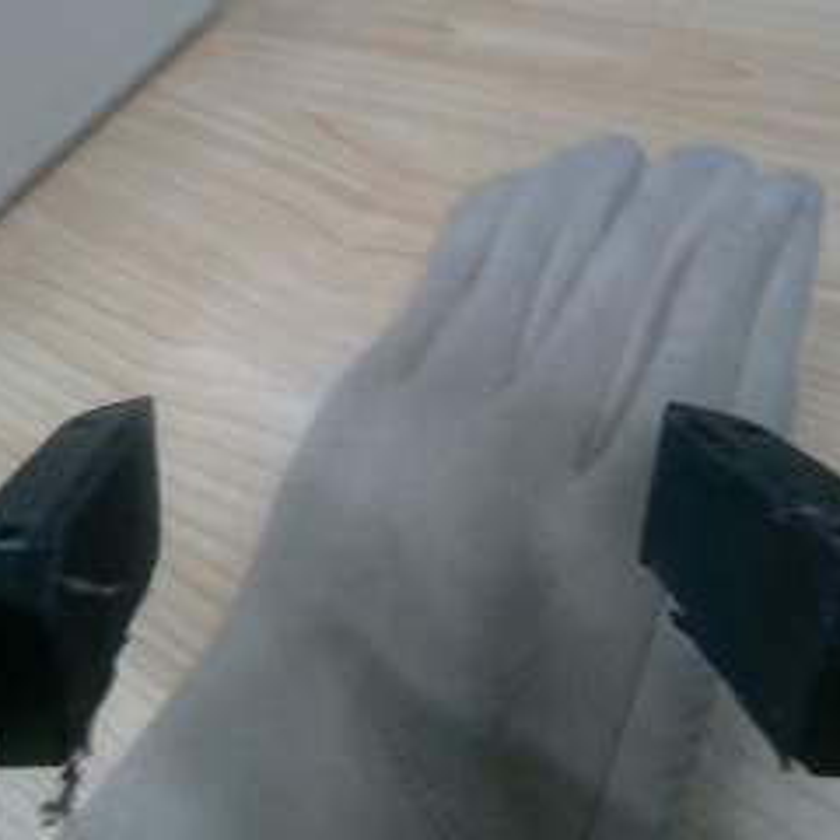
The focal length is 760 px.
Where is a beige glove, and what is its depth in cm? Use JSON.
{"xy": [446, 687], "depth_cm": 12.8}
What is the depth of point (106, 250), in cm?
23.9
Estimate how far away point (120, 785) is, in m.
0.146
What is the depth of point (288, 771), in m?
0.133
